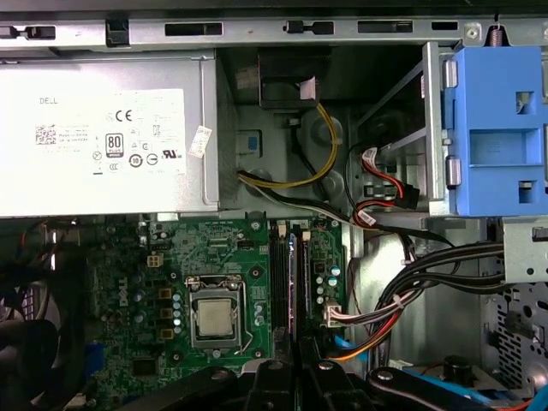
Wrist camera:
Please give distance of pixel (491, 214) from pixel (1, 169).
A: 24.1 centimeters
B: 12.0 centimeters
A: 24.1 centimeters
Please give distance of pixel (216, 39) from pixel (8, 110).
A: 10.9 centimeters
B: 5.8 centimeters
A: 10.9 centimeters
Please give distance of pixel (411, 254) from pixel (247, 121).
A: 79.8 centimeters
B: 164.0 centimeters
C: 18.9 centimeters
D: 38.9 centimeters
C: 18.9 centimeters
